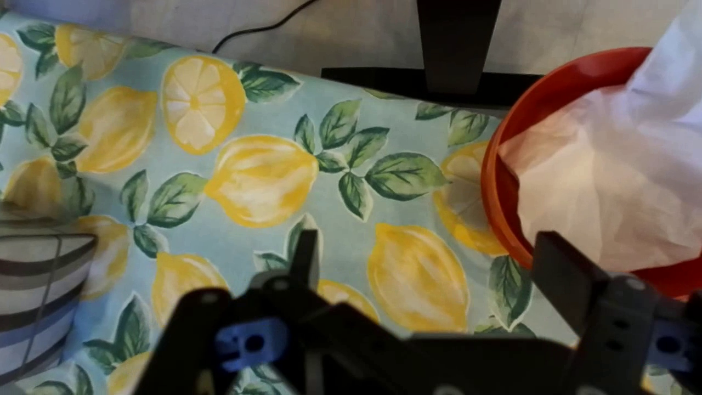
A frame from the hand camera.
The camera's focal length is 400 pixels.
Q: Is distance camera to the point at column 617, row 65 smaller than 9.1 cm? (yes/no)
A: no
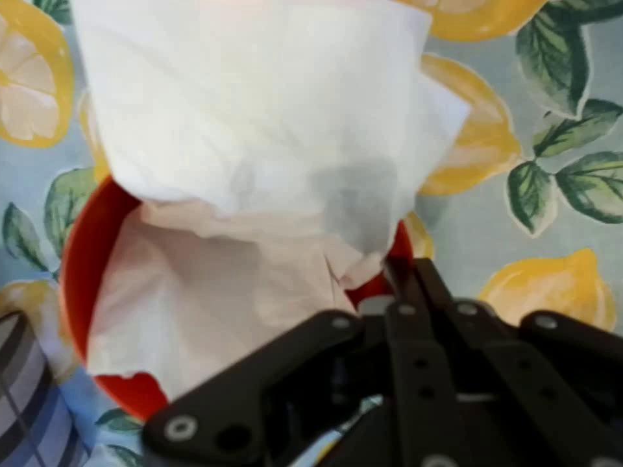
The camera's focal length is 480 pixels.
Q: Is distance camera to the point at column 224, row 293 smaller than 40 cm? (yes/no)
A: yes
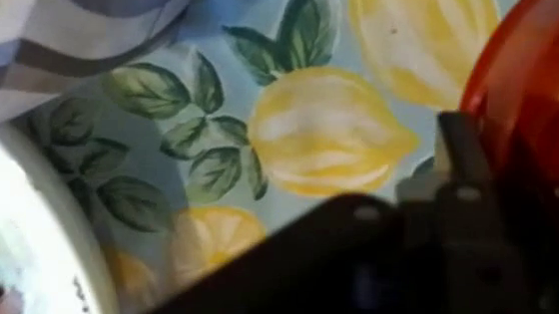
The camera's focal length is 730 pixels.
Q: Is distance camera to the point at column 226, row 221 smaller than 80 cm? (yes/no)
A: yes
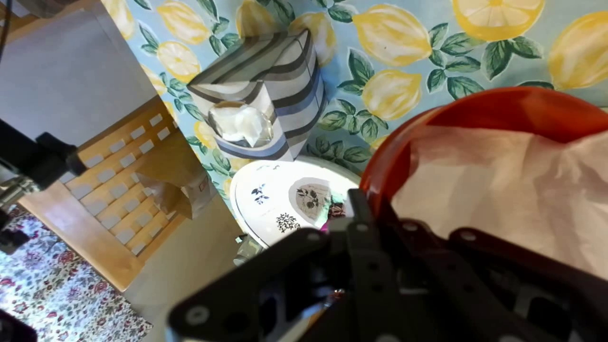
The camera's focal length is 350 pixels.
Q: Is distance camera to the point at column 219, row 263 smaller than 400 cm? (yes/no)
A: yes
